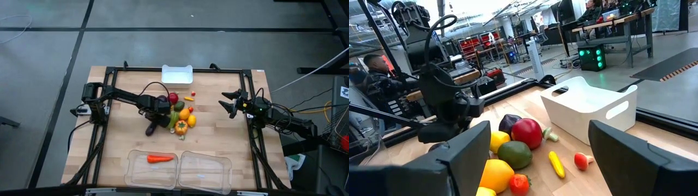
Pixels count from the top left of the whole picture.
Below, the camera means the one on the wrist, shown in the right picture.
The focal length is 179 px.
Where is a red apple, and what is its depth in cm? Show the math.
Location: (526, 132)
Edges: (514, 124), (541, 140)
Apparent size = √((541 − 514)² + (140 − 124)²) = 31 px
Real size ≈ 7.0 cm
Depth = focal length × real size / apparent size = 179 × 7.0 / 31 = 40.4 cm
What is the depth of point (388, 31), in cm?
244.2
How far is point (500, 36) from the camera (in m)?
4.943
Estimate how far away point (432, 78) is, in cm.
32.1
